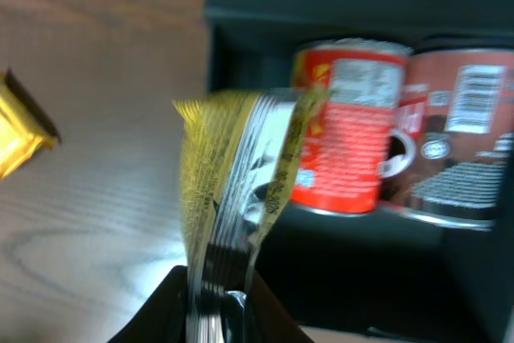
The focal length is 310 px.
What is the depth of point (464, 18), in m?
0.152
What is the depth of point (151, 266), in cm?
28.9
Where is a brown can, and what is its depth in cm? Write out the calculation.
Location: (451, 137)
Edge pixels: (431, 222), (473, 50)
Apparent size = √((473 − 431)² + (222 − 50)²) = 177 px
Real size ≈ 9.8 cm
Depth = focal length × real size / apparent size = 310 × 9.8 / 177 = 17.2 cm
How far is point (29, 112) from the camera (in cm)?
27.1
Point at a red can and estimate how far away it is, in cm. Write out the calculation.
Location: (354, 65)
Edge pixels: (332, 213), (354, 38)
Apparent size = √((354 − 332)² + (213 − 38)²) = 176 px
Real size ≈ 10.1 cm
Depth = focal length × real size / apparent size = 310 × 10.1 / 176 = 17.8 cm
